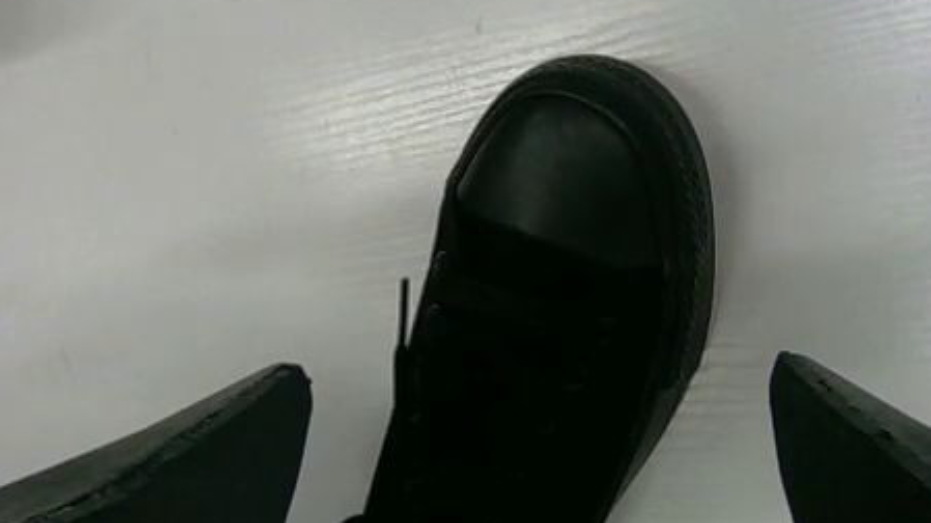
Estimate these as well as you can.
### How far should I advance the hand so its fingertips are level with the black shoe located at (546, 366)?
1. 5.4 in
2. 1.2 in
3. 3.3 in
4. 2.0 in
4

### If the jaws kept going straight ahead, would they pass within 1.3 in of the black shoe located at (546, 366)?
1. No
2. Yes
1

